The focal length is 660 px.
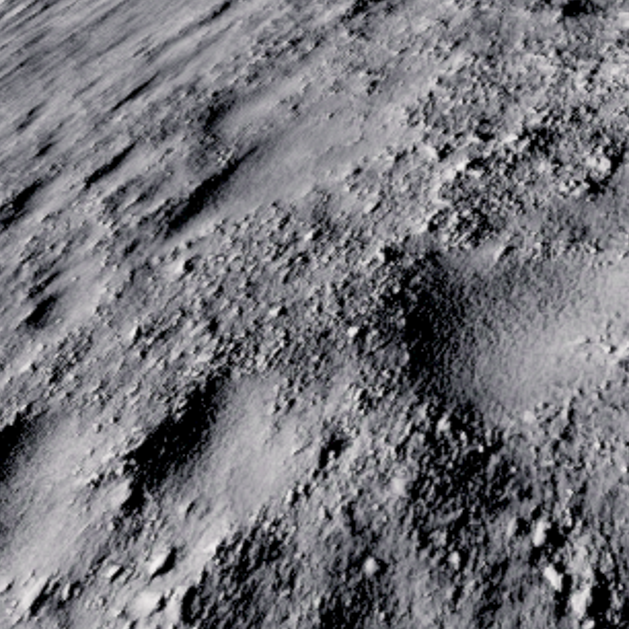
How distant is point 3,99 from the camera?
1203 cm

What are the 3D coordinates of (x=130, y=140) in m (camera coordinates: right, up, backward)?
(-1.81, 1.69, -6.53)

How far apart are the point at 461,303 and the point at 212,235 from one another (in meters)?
1.94

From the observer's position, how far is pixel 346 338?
2809 mm

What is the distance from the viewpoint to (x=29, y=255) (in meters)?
5.19

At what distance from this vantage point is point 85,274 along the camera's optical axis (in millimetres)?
4457

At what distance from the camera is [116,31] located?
492 inches

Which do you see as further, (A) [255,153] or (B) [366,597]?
(A) [255,153]

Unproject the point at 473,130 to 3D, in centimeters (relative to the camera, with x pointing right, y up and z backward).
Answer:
(91, 104, -380)

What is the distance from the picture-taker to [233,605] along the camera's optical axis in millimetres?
2006

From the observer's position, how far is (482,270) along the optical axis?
110 inches

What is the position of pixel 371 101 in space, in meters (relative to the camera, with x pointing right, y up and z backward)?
(0.40, 1.51, -4.76)

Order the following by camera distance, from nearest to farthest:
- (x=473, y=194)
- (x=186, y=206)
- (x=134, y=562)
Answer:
1. (x=134, y=562)
2. (x=473, y=194)
3. (x=186, y=206)

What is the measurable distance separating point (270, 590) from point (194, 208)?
3094 mm

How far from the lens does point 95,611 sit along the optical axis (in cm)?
220

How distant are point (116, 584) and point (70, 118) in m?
7.46

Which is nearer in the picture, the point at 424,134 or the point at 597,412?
the point at 597,412

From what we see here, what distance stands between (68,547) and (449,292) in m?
1.83

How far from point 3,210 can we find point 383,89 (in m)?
3.96

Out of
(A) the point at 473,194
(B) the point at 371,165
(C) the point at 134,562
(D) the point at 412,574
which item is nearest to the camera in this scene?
(D) the point at 412,574

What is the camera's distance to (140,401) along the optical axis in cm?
305

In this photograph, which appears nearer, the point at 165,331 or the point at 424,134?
the point at 165,331

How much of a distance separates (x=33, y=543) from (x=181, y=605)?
2.83 feet
